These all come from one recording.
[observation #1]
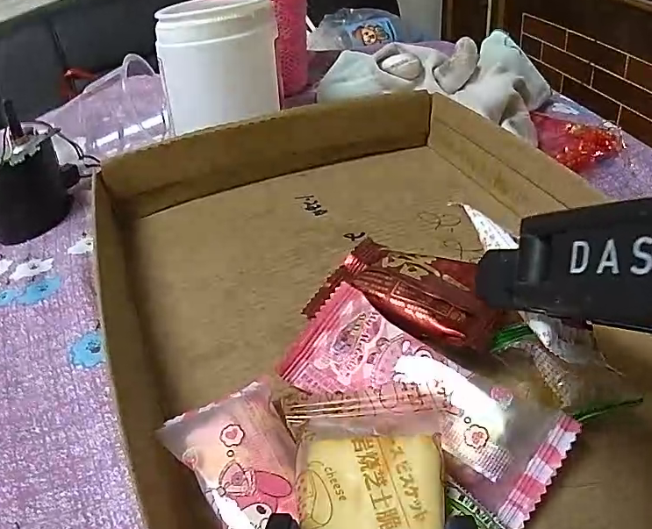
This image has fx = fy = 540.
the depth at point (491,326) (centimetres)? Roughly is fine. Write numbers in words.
Eighteen centimetres
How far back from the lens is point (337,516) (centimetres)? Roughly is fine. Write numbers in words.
Eleven centimetres
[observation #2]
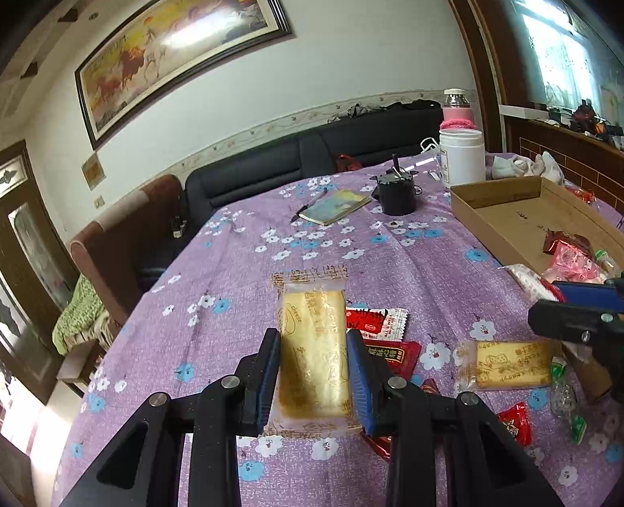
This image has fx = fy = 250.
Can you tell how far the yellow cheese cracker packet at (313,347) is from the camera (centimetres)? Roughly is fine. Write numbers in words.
Eleven centimetres
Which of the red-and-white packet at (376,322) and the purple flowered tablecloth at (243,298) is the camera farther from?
The purple flowered tablecloth
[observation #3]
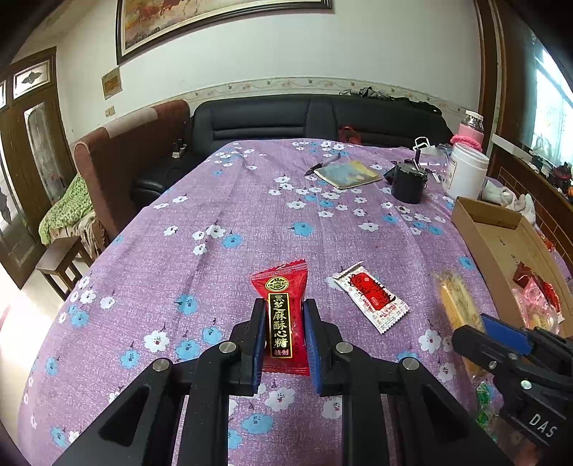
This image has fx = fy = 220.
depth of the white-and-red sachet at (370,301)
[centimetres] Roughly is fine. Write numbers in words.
Eighteen centimetres
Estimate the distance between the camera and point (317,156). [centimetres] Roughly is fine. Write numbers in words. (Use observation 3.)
Forty-seven centimetres
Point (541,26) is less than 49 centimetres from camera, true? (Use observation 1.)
No
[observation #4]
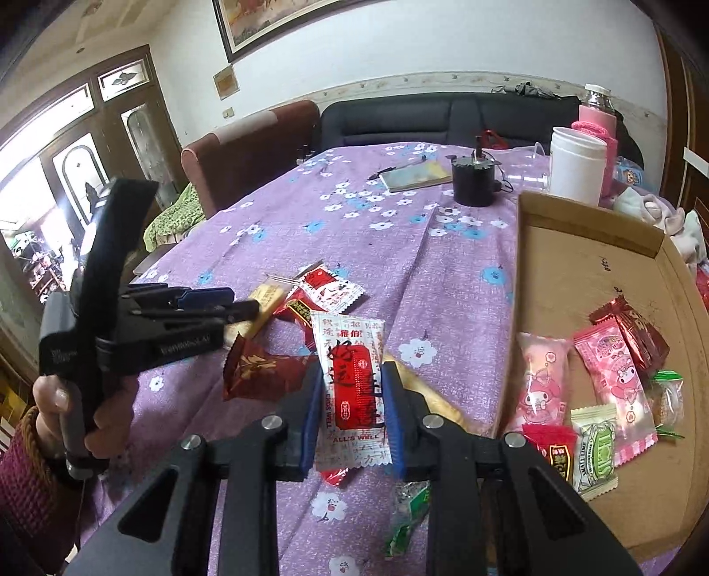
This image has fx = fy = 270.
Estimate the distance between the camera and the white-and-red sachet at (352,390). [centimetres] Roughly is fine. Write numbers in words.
Eleven centimetres
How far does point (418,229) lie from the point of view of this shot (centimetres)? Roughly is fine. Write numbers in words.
Twenty-eight centimetres
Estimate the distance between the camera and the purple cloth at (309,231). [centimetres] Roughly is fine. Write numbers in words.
Thirty-three centimetres
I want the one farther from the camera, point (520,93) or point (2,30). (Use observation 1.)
Point (2,30)
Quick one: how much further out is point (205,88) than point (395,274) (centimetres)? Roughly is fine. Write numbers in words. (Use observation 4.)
One hundred fifty-four centimetres
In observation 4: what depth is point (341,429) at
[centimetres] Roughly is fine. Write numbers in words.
Ten centimetres
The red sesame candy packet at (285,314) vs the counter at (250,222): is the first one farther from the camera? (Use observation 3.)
No
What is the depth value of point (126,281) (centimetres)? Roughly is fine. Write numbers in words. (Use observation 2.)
One hundred two centimetres
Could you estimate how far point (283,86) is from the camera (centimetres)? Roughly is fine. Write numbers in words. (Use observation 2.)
One hundred thirty-three centimetres
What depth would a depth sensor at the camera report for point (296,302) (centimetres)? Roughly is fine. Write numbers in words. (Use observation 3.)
Twelve centimetres
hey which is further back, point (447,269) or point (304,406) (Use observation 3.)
Point (447,269)
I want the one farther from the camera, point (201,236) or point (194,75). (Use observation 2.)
Point (194,75)
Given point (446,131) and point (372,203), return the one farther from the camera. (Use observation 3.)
Point (446,131)
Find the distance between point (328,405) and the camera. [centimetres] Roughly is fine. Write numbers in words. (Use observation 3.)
Thirteen centimetres
